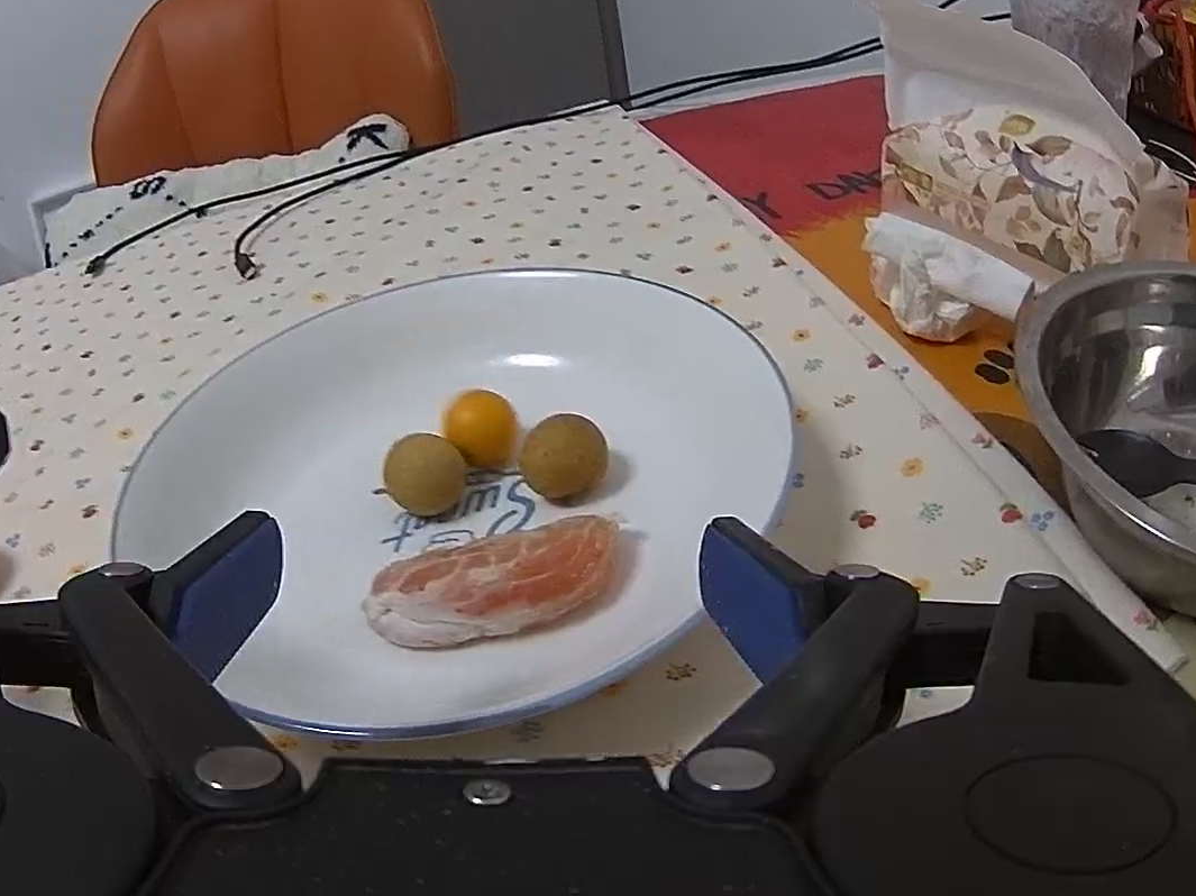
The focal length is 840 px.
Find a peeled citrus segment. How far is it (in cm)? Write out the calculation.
Position in the image: (495, 579)
Endpoints: (487, 538), (509, 638)
Span in pixels = sqrt((509 - 487)^2 + (638 - 538)^2) = 102 px
Real span: about 2.7 cm
Depth = focal length * real span / span in pixels = 840 * 2.7 / 102 = 22.2 cm
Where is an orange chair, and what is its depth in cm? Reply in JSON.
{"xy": [270, 56], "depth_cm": 95.9}
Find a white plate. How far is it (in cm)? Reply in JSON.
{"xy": [258, 436], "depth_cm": 29.3}
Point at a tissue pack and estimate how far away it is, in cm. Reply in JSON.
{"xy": [1012, 189], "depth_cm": 29.7}
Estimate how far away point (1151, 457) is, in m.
0.198
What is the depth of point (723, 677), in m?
0.195
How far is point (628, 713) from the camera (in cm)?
19.1
